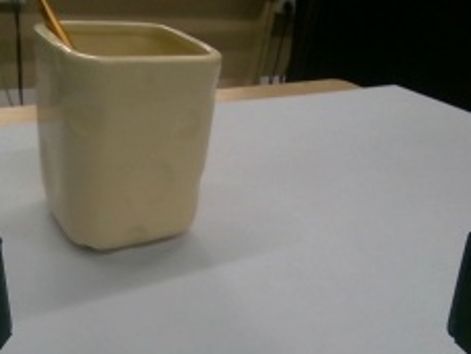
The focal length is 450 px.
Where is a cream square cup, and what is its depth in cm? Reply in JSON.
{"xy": [124, 90], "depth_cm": 20.6}
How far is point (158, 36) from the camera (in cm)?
27.3
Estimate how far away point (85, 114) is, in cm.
21.2
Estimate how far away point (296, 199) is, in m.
0.350
